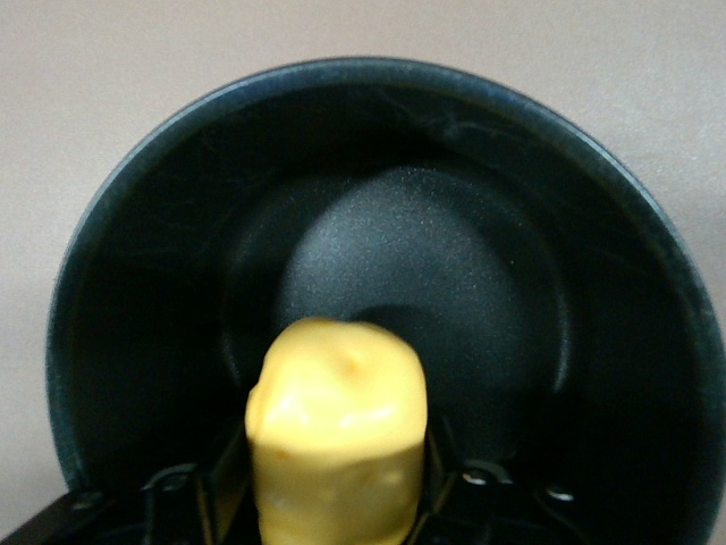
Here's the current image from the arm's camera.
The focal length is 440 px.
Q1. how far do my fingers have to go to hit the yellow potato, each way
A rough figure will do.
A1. Right by 2 mm / up by 21 mm / back by 34 mm

